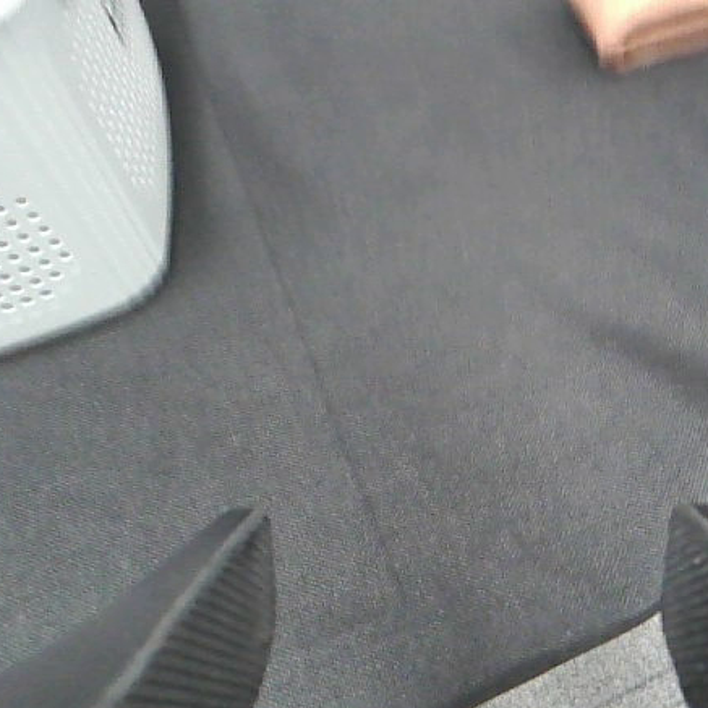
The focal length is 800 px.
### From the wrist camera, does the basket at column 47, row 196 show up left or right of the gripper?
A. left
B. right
A

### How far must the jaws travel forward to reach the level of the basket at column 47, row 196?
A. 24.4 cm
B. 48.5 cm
A

